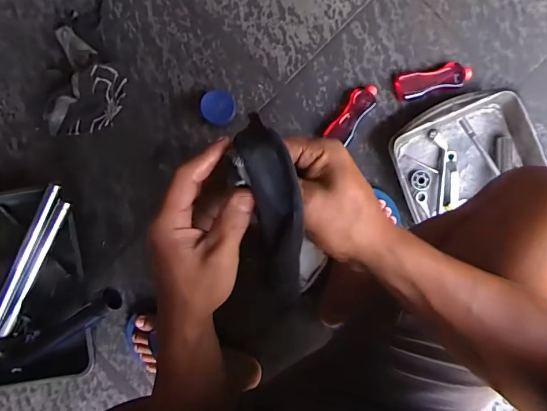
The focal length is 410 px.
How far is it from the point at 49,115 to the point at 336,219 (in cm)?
65.2

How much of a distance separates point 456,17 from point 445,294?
61.9cm

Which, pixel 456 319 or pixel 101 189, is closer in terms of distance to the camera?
pixel 456 319

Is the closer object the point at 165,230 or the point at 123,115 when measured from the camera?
the point at 165,230

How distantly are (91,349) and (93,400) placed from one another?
4.96 inches

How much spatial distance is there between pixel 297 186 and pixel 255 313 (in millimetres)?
554

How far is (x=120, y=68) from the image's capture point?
29.62 inches

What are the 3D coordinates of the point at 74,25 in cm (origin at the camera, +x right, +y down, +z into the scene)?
(-36.2, -32.7, 74.0)

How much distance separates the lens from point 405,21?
2.421ft

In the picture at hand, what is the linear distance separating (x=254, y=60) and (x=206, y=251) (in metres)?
0.540

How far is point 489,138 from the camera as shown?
72.4cm

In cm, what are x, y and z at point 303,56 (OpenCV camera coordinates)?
(5.6, -27.3, 74.6)

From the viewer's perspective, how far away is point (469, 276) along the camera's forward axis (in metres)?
0.313

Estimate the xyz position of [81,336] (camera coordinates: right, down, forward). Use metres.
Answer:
(-0.358, 0.245, 0.759)

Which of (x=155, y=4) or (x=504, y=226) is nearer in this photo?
(x=504, y=226)

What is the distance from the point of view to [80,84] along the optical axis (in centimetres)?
71.2

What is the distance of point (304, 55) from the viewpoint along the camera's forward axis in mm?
746

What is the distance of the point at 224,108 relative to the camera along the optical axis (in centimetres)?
71.1

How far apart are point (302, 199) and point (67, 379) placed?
75.1 centimetres

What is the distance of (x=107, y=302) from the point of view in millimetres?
670

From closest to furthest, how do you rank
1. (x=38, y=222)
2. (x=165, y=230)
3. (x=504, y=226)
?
1. (x=165, y=230)
2. (x=504, y=226)
3. (x=38, y=222)

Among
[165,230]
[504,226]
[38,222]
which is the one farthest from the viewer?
[38,222]

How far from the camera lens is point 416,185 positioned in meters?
0.740
